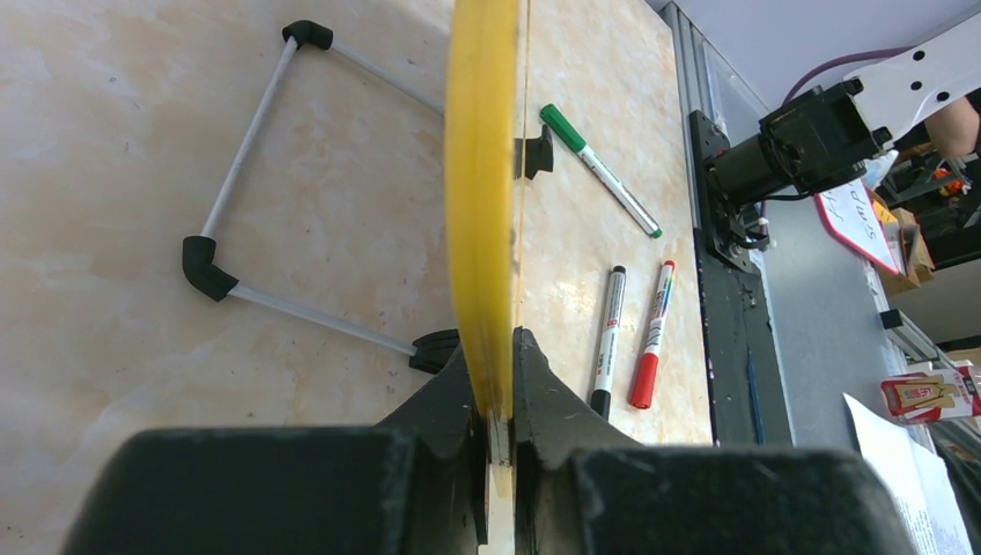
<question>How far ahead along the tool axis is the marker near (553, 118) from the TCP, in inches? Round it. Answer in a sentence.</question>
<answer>The approach-axis offset between the TCP and the marker near (553, 118) is 10 in.</answer>
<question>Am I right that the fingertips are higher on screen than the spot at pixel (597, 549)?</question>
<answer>Yes.</answer>
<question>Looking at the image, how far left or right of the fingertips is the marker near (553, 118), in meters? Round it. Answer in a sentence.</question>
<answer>Seen from the wrist camera, the marker near (553, 118) is offset from the fingertips by 0.04 m to the right.</answer>
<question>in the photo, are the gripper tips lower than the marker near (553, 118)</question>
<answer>Yes.</answer>
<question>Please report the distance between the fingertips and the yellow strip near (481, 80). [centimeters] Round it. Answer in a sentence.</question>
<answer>The separation between the fingertips and the yellow strip near (481, 80) measures 10 cm.</answer>
